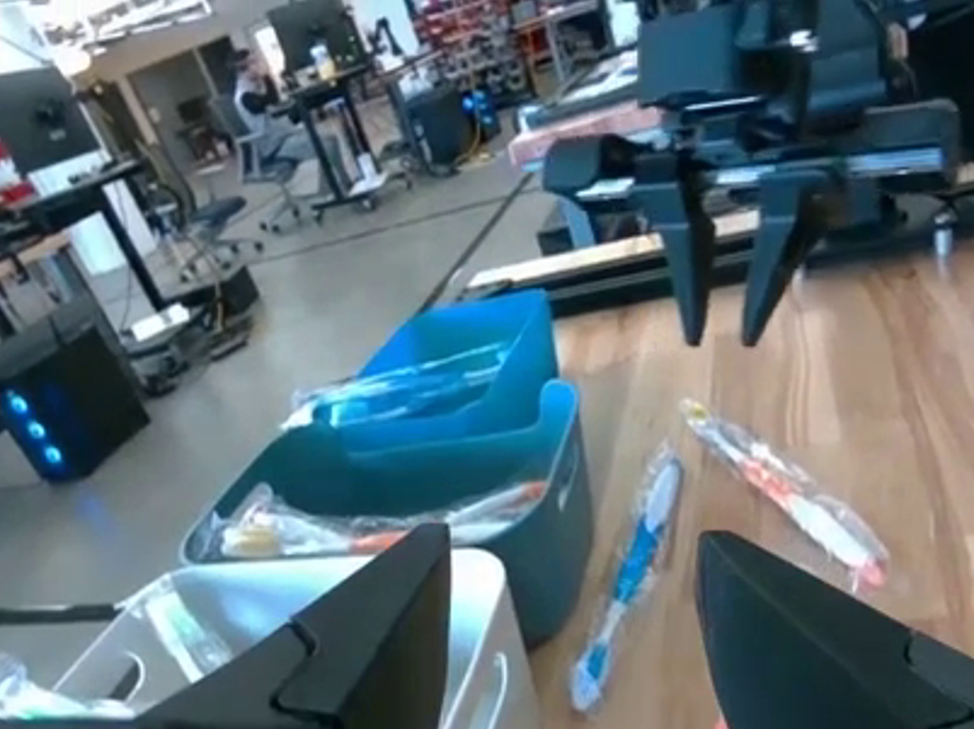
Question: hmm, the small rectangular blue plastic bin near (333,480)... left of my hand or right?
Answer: Left.

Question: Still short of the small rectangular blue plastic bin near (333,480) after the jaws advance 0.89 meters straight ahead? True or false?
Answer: False.

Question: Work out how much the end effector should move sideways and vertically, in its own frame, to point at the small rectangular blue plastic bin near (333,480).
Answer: 0.123 meters to the left, 0.141 meters down.

